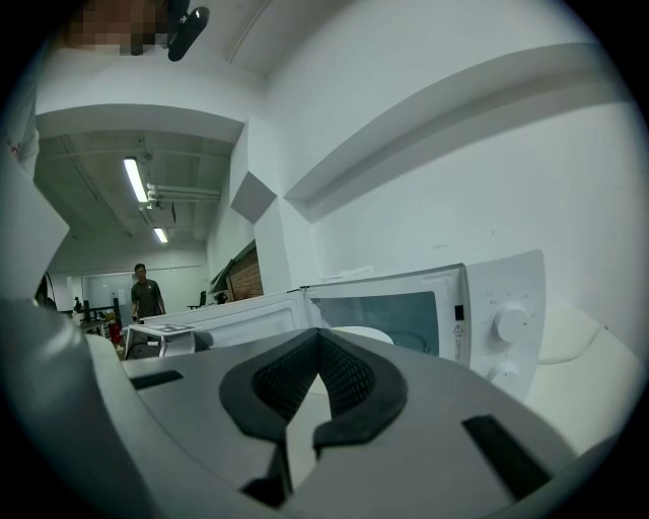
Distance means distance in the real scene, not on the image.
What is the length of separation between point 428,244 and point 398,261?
126 mm

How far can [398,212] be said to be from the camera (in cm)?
53.1

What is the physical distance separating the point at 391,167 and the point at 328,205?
0.360 metres

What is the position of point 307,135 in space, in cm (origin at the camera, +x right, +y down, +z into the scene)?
(-6.5, -55.8, 62.1)

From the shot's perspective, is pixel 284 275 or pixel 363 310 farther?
pixel 284 275

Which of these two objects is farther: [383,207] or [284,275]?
[284,275]

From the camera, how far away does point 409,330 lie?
0.402 m

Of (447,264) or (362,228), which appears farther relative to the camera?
(362,228)

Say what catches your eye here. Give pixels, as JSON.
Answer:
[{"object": "person", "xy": [147, 293]}, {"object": "plate", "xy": [365, 334]}]

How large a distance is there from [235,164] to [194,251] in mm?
4198

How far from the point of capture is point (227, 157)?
2053 millimetres

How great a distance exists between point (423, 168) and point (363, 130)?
249 mm

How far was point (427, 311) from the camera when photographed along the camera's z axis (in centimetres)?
39.5

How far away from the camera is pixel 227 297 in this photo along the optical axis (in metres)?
2.845

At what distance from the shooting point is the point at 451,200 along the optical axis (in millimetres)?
394

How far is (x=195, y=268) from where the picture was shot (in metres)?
3.690

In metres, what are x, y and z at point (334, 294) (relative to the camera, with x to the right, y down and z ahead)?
(0.027, 0.088, 0.319)

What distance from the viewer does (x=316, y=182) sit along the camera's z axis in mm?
730
